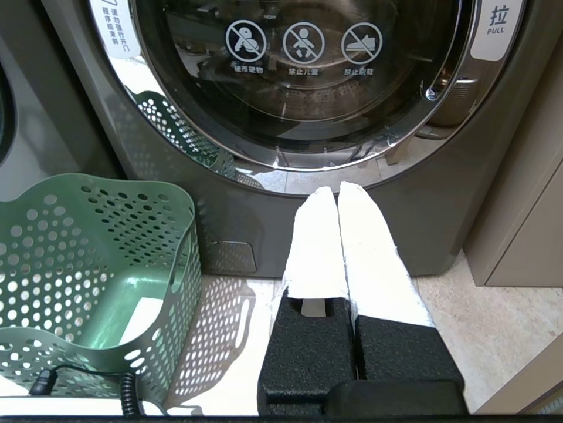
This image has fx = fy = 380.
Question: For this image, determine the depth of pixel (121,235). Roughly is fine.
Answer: About 82 centimetres from the camera.

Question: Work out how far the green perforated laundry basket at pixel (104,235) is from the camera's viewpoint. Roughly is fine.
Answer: Its depth is about 82 centimetres.

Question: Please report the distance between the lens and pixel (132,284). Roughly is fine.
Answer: 89 centimetres, roughly.

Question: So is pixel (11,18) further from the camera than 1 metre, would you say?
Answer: no

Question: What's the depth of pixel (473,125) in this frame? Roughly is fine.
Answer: I'd estimate 55 centimetres.

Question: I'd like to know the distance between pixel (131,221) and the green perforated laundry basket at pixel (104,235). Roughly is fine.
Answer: That's roughly 9 centimetres.

